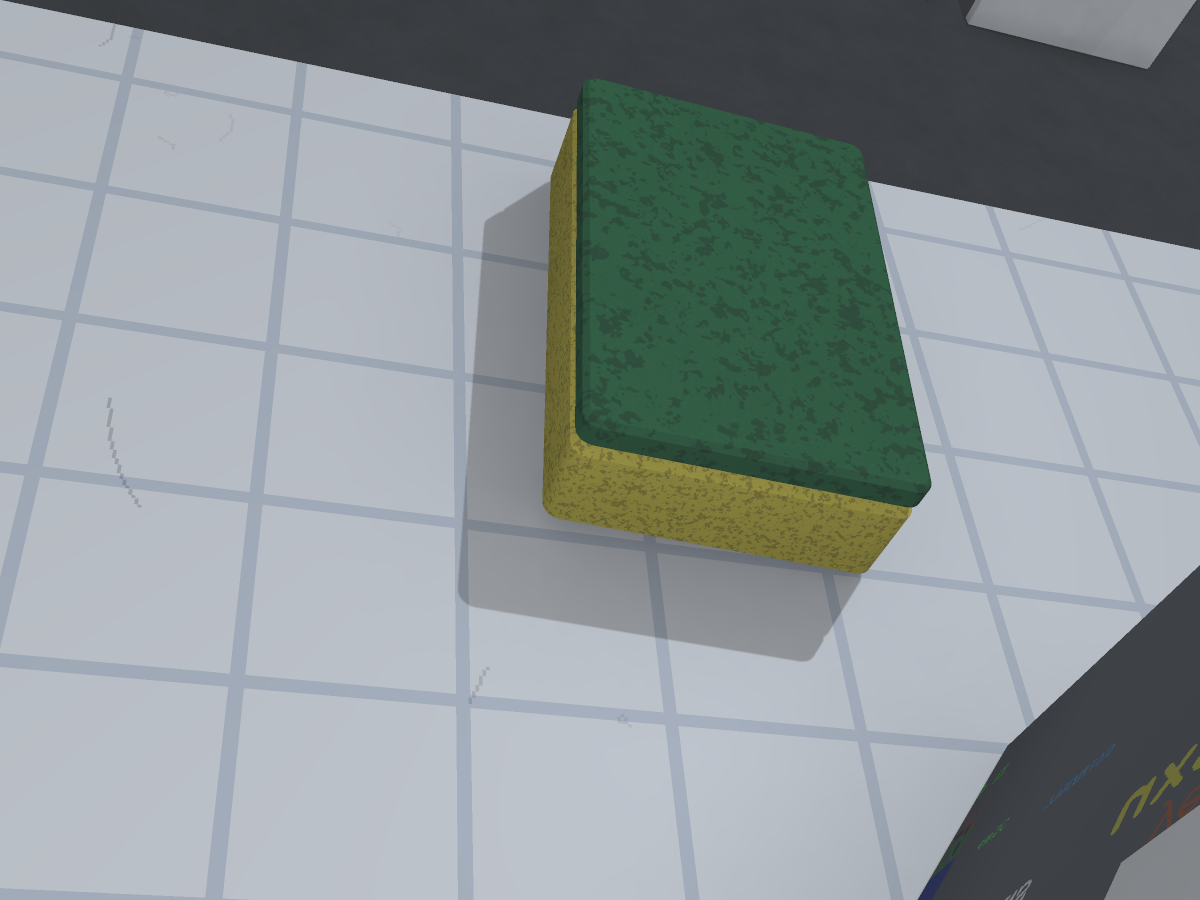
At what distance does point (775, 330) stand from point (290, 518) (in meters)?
0.087

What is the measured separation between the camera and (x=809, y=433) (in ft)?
0.742

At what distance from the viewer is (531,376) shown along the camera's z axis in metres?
0.253

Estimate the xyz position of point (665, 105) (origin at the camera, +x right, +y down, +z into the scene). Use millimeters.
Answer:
(13, -67, 274)

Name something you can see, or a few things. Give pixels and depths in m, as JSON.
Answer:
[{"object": "sponge", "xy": [723, 337], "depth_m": 0.235}]

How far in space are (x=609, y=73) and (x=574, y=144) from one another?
1.239 metres

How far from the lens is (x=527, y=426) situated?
24.5 centimetres

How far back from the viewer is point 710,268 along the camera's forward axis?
0.246m

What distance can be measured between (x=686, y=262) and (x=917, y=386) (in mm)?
66

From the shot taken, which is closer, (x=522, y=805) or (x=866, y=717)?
(x=522, y=805)

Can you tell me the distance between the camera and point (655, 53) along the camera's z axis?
151.4 centimetres

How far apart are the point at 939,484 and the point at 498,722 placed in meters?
0.106

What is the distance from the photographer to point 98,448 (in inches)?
8.47

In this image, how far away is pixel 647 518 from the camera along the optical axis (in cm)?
23.1

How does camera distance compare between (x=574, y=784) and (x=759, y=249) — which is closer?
(x=574, y=784)

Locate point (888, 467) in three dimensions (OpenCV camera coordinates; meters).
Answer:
(0.047, 0.003, 0.227)

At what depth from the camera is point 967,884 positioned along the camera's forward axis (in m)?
0.183

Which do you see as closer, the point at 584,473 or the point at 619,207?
the point at 584,473
